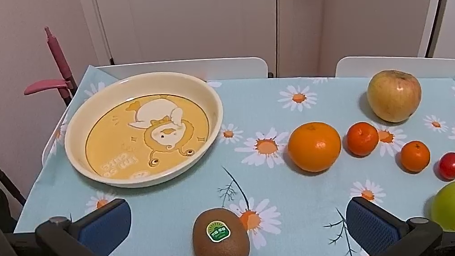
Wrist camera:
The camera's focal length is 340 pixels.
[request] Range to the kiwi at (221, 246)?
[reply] 0.270 m
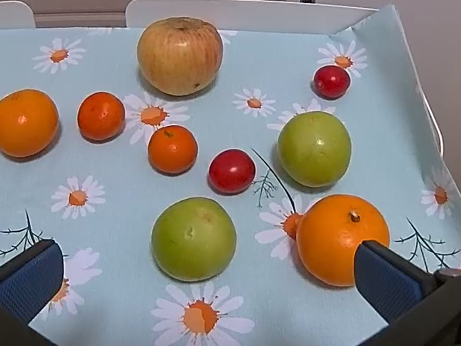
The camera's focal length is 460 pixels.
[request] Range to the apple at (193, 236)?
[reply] 0.266 m
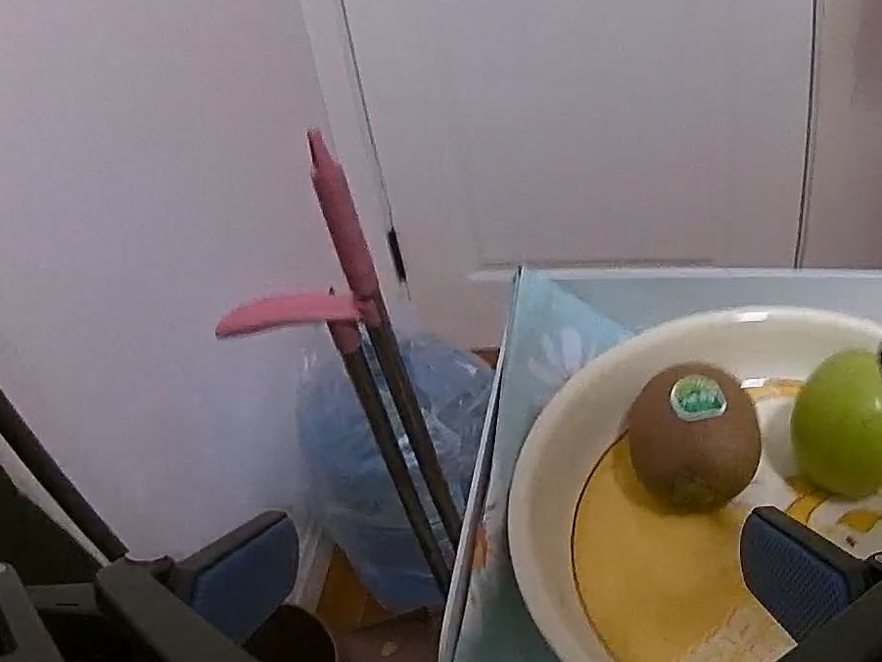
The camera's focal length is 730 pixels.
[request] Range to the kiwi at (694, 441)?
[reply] 0.248 m
